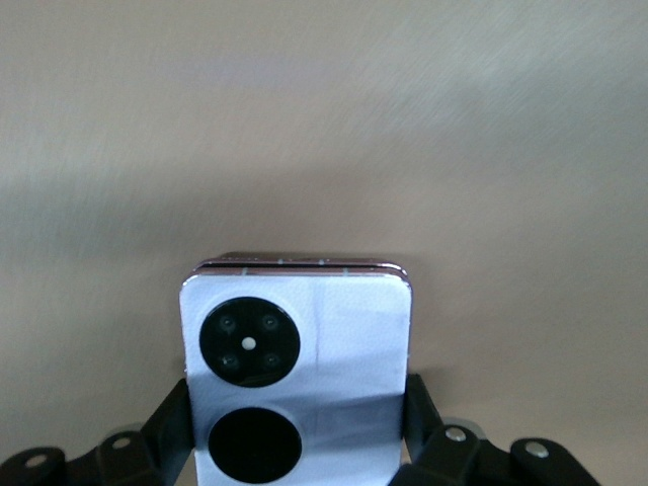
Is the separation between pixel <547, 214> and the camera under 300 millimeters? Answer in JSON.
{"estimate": true}
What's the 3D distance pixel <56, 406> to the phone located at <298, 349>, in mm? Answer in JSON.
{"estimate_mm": 101}
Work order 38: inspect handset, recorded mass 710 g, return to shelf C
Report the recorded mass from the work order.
710 g
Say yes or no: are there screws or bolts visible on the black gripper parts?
yes
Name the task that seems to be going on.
gripping a phone
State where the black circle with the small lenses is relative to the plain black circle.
The black circle with the lenses is above the plain black circle.
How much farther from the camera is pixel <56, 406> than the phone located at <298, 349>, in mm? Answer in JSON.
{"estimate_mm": 24}
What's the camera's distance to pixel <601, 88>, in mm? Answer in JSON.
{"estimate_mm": 129}
